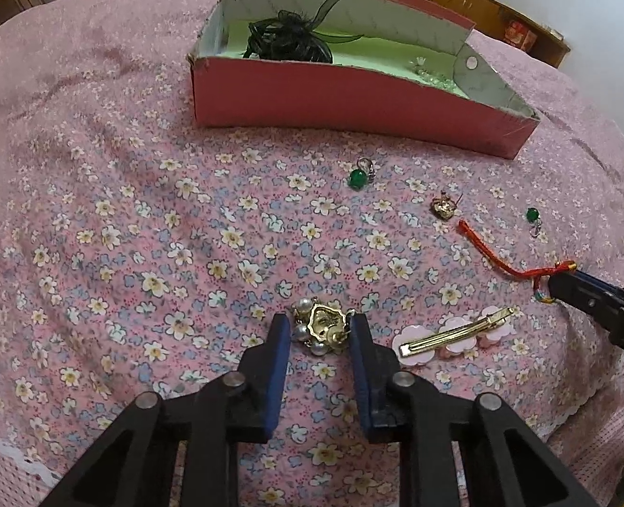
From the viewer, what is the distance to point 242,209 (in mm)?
131

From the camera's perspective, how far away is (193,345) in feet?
0.320

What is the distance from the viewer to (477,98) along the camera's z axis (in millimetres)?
253

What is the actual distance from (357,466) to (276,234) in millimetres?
104

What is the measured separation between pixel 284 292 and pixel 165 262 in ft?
0.171

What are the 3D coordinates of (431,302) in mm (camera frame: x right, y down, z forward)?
(54, 22, 123)

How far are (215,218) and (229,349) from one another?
59 millimetres

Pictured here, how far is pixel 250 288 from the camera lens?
4.49 inches

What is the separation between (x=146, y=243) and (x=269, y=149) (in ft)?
0.275

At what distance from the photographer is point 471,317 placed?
0.121 metres

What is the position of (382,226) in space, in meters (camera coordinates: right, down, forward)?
(0.034, -0.013, 0.139)

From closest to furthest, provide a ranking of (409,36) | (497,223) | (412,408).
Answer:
(412,408) < (497,223) < (409,36)

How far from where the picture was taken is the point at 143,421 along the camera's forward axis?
5.2 centimetres

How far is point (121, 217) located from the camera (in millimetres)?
115

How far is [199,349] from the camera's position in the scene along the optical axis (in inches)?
3.83

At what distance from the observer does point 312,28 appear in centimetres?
18.0

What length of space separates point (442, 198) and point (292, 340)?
0.376 ft

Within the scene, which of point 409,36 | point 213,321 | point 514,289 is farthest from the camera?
point 409,36

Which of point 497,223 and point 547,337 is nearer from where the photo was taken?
point 547,337

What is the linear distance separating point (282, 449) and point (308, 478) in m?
0.015

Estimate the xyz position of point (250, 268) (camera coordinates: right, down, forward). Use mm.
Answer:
(-25, 6, 118)

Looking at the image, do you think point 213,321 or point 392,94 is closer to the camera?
point 213,321

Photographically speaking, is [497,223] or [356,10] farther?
[356,10]
